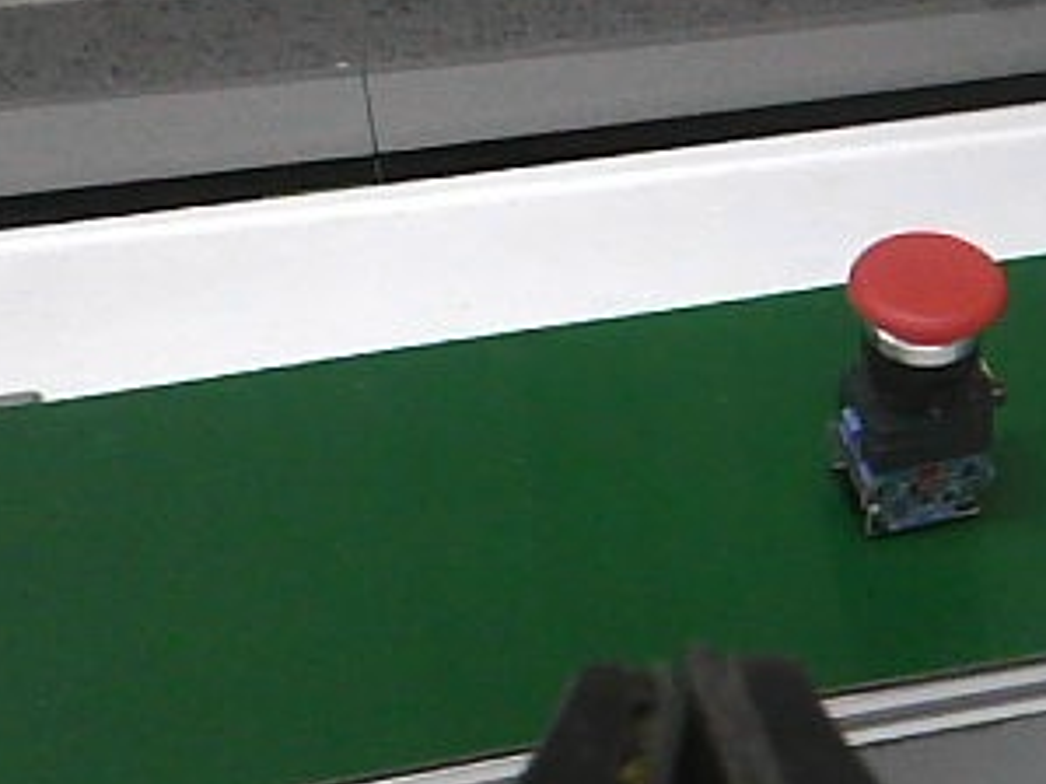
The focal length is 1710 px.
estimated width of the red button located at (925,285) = 3.6 centimeters
